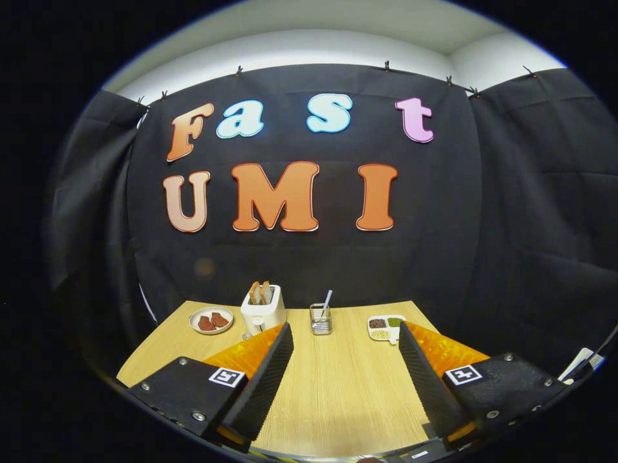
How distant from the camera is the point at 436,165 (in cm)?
71.8

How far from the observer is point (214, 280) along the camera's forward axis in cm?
89.8

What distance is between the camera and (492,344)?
553 millimetres

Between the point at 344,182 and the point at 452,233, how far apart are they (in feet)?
1.682

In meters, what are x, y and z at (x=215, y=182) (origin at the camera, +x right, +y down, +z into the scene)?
(-0.400, -0.234, 0.814)

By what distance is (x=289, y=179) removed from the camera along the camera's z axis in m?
0.770

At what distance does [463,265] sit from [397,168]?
0.570 m

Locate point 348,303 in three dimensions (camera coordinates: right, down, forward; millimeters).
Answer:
(159, 348, 833)

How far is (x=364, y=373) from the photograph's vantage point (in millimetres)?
421

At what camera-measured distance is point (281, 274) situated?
83.8 centimetres

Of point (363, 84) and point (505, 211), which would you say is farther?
point (363, 84)

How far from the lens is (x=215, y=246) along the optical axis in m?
0.862

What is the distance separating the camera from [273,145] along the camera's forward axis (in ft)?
2.506

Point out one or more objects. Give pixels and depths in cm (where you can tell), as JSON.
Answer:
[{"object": "white toaster", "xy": [262, 310], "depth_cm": 58.0}, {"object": "small clear glass container", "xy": [320, 319]}, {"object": "light wooden table", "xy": [340, 386], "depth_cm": 38.1}, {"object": "small plate", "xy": [211, 320], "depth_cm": 70.4}, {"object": "white divided dish", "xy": [385, 327], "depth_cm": 61.4}]

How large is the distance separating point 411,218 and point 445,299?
48.2 cm

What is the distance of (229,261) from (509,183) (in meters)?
1.256

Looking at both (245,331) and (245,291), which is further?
(245,291)

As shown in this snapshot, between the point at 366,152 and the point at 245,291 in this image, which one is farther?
the point at 245,291
